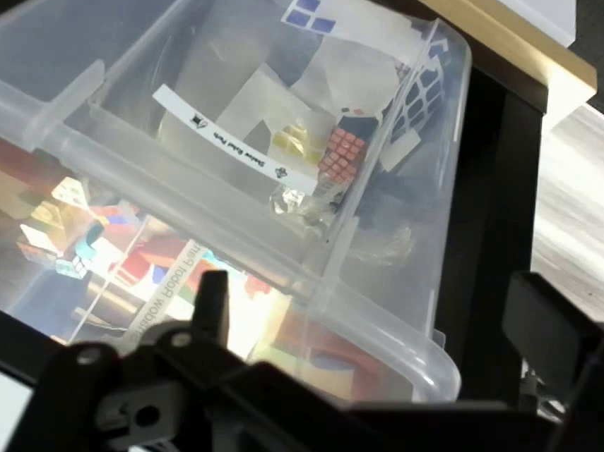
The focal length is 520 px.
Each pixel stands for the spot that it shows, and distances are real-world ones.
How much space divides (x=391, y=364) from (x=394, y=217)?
104 millimetres

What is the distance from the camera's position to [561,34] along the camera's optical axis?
471 mm

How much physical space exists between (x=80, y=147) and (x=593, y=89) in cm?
42.0

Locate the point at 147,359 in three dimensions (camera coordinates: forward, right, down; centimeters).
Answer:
(11.1, -3.4, 2.9)

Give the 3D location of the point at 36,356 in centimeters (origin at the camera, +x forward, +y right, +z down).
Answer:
(17.7, -9.4, 4.6)

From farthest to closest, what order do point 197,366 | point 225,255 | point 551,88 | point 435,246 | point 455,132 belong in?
point 551,88
point 455,132
point 435,246
point 225,255
point 197,366

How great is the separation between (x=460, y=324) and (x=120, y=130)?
0.207 meters

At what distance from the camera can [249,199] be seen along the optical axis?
0.709 feet

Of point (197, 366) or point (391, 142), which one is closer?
point (197, 366)

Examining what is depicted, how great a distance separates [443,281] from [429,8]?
23.7cm

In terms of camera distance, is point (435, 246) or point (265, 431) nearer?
point (265, 431)

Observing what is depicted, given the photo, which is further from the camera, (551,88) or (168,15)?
(551,88)

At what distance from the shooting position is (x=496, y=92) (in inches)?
16.80

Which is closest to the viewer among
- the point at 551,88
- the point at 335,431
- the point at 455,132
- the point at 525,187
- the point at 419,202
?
the point at 335,431

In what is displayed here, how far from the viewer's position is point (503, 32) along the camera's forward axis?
433 mm

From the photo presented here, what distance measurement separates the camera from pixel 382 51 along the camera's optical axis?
37.0 cm

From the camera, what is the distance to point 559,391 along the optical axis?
0.136 meters

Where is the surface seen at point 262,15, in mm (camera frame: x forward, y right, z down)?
(381, -29, -154)

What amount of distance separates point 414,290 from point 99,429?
181mm

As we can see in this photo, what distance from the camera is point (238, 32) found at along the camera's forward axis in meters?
0.370

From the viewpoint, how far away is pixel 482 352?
285mm

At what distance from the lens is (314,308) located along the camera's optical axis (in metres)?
0.202

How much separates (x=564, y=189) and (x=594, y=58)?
1.388 feet
